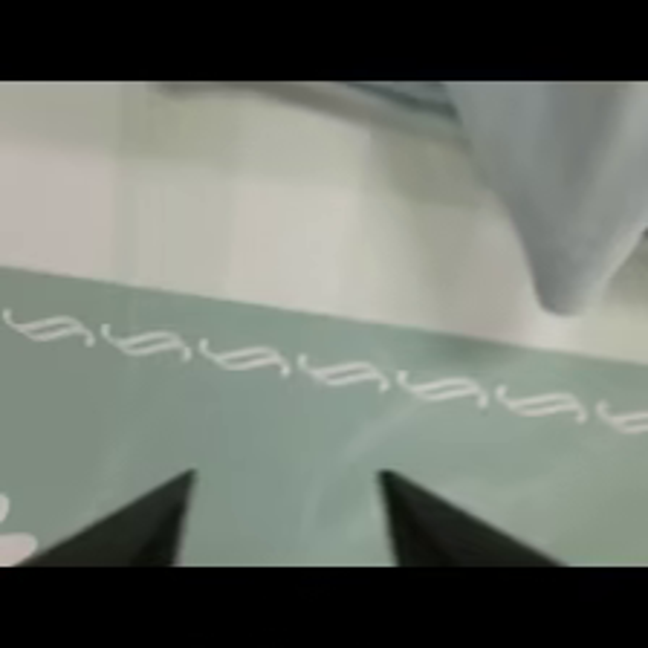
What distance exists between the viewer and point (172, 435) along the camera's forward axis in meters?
0.26

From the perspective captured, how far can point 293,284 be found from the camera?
0.769 feet

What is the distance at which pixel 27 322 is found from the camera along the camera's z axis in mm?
245

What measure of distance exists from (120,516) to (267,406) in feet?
0.34

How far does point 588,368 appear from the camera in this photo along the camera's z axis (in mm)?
238

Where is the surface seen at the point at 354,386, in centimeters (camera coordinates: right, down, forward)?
(2.7, 1.0, 24.6)

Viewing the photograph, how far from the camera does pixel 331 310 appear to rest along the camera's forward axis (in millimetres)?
237

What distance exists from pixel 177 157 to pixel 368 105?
0.07 meters

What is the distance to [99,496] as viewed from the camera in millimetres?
269

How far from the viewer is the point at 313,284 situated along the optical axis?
0.23 meters

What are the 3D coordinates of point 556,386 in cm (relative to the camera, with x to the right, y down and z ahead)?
(10.0, 1.0, 24.1)

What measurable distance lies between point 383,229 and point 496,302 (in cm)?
4.8

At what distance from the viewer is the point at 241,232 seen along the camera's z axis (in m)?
0.23

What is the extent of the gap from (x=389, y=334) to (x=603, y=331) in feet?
0.24

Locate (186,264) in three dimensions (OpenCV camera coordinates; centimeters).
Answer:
(-3.3, -3.4, 23.4)

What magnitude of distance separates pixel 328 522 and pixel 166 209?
0.448ft

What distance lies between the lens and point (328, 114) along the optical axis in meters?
0.21

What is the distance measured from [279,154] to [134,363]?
3.64 inches
